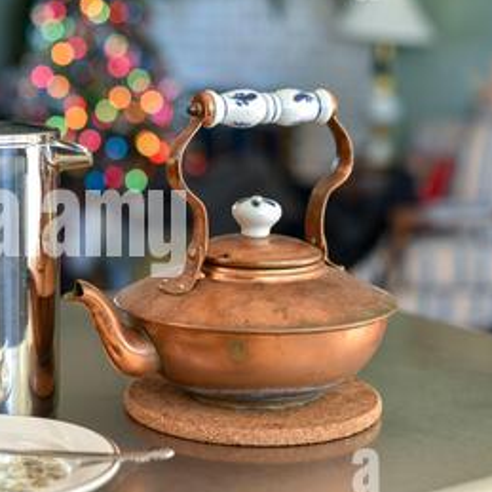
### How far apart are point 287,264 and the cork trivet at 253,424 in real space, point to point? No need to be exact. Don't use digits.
Eleven centimetres.

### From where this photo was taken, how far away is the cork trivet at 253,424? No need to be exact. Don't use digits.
One hundred forty-two centimetres.

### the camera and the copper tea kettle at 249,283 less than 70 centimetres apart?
No.

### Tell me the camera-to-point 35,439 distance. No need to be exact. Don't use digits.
One hundred thirty-eight centimetres.

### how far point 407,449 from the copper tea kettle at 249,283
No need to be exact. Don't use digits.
Fifteen centimetres.

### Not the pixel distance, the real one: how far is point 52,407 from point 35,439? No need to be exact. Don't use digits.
Ten centimetres.

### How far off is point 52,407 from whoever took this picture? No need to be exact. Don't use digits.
One hundred forty-eight centimetres.

